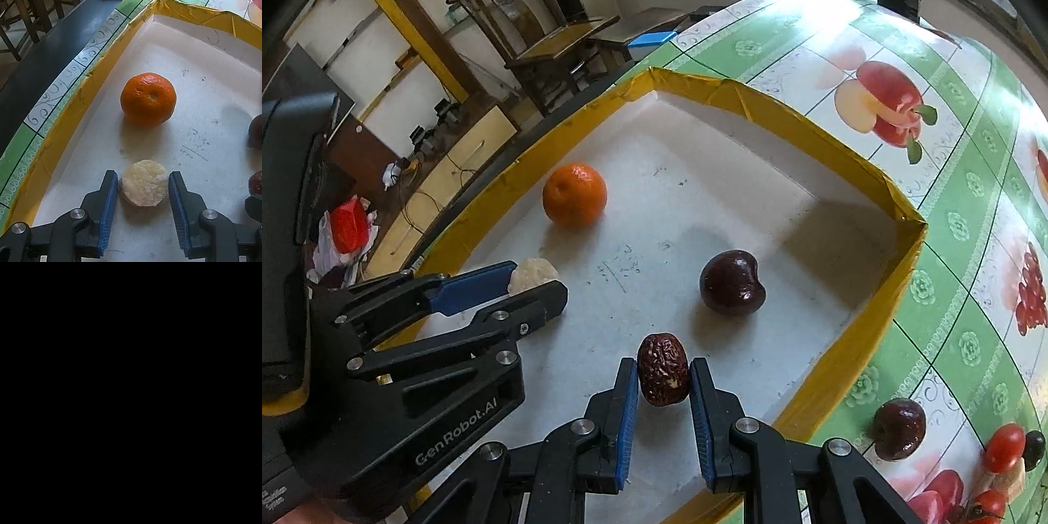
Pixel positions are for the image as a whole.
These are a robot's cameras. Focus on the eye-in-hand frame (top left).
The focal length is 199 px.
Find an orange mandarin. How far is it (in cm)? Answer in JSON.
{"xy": [148, 99], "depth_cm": 11.8}
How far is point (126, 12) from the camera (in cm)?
17.0
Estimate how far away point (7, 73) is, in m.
1.060
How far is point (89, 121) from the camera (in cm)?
14.0
